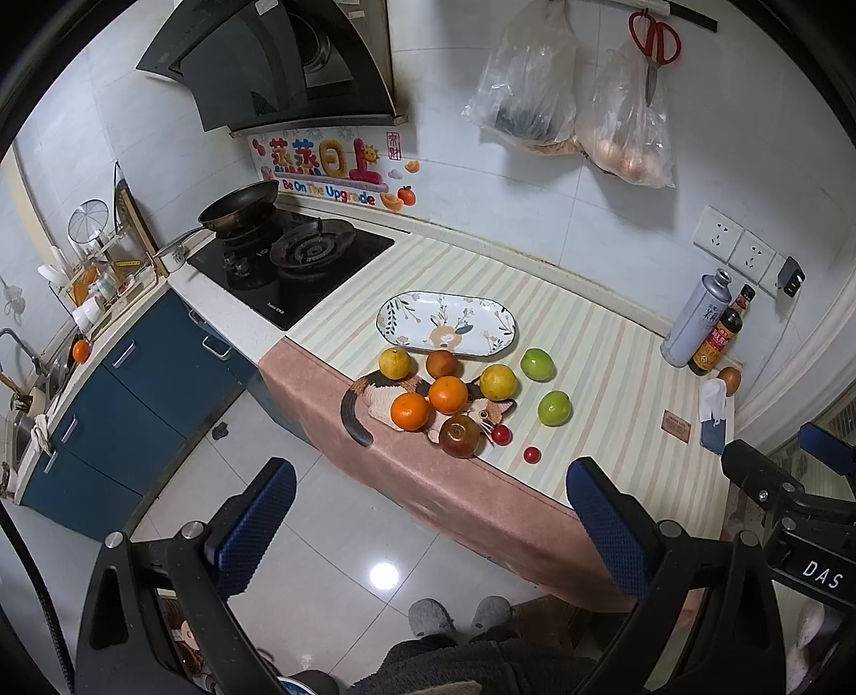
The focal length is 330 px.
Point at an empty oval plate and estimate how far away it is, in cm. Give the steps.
Position in the image: (406, 315)
Edge pixels: (378, 314), (518, 335)
Size in the image = √((518 - 378)² + (335 - 314)²) = 142 px
Physical size ≈ 28.8 cm
Depth = focal length · physical size / size in the image = 330 · 28.8 / 142 = 66.9 cm
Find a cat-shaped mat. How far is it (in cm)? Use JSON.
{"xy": [375, 398], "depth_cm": 58.0}
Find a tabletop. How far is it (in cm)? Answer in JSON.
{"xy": [615, 374], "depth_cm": 59.2}
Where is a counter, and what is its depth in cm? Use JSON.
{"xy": [605, 341], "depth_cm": 64.3}
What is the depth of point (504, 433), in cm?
51.0
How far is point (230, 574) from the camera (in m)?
0.062
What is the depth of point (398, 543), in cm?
110.1
